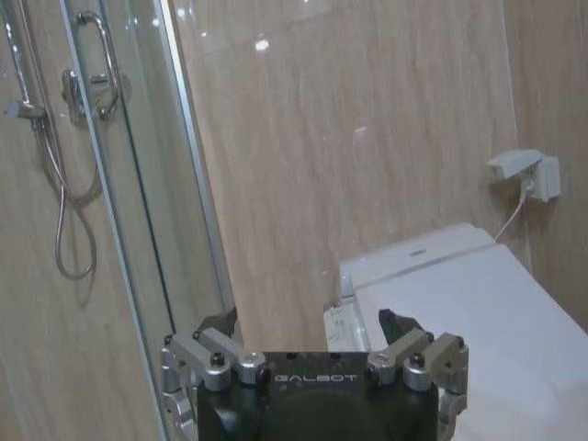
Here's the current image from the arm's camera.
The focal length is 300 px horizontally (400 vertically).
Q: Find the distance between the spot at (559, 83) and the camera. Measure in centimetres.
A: 85.4 cm
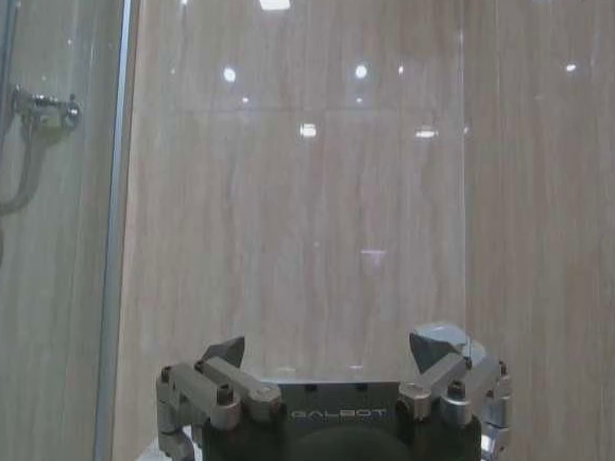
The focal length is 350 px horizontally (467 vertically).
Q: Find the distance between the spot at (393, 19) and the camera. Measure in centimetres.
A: 108.7 cm
